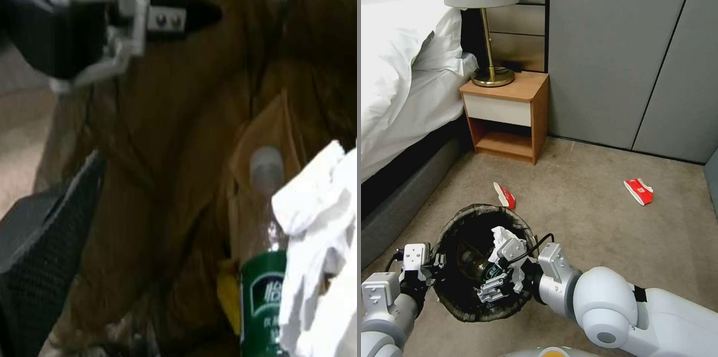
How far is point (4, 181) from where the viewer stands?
2.498 ft

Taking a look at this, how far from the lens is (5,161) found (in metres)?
0.784

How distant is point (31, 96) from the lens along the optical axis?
0.857 metres

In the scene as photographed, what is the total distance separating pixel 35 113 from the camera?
831mm
